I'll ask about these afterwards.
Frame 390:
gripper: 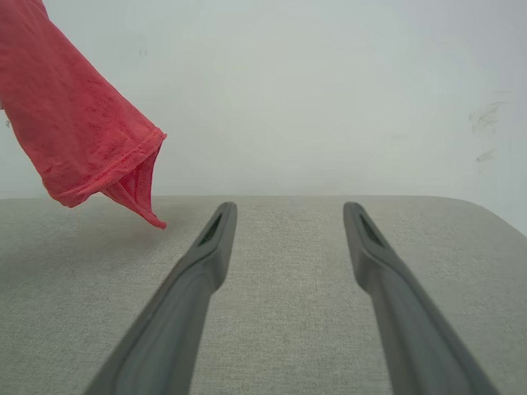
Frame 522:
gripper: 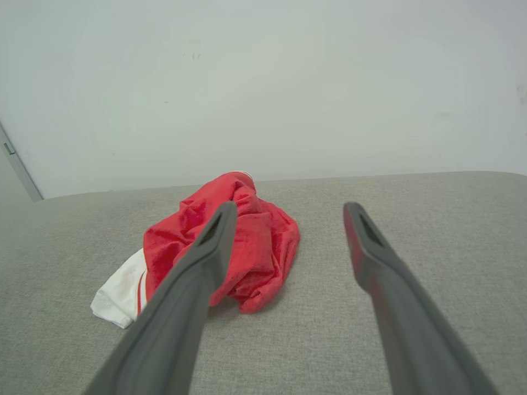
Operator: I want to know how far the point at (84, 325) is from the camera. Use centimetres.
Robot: 27.6 centimetres
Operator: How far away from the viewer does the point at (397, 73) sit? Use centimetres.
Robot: 55.1 centimetres
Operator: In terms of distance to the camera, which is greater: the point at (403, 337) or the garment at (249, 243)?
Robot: the garment at (249, 243)
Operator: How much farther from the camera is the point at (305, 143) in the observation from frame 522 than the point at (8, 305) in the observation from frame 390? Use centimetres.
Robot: 37.9 centimetres
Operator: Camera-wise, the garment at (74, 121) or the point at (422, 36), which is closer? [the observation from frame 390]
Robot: the garment at (74, 121)
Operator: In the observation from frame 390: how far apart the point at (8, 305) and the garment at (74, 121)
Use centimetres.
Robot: 19.8 centimetres
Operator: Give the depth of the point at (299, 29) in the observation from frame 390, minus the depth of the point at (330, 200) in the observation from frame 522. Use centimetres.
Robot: 10.6 centimetres
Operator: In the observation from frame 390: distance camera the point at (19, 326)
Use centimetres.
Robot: 25.7 centimetres
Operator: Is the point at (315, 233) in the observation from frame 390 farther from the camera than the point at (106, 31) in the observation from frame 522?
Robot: no
